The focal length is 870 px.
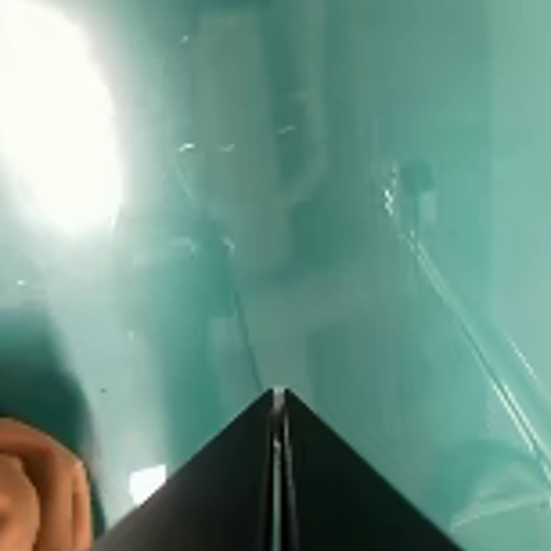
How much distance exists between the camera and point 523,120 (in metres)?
0.299

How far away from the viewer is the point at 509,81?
0.951 feet

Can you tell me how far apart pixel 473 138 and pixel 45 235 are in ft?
0.496

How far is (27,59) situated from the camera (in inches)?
10.41

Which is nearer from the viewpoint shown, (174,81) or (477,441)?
(174,81)

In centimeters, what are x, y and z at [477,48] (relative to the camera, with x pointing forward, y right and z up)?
(28.2, 6.6, 7.4)

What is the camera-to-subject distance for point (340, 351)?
34.0 centimetres

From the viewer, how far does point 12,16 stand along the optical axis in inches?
10.12

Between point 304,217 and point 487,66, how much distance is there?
0.263ft

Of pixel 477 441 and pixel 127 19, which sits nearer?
pixel 127 19

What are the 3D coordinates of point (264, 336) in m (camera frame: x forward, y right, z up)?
(0.331, -0.004, -0.023)

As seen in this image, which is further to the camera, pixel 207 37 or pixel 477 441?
pixel 477 441

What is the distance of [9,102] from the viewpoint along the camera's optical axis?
0.887ft

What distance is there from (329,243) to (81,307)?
0.093m

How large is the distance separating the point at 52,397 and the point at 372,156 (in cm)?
15.2

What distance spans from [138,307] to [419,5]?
5.62 inches

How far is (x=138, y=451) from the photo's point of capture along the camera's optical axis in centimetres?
35.2

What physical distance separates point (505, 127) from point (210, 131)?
10.2 centimetres

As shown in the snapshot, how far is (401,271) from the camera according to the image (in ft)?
1.065

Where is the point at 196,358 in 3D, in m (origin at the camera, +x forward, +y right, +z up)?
(0.332, -0.030, -0.032)

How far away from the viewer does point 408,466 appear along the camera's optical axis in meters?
0.378
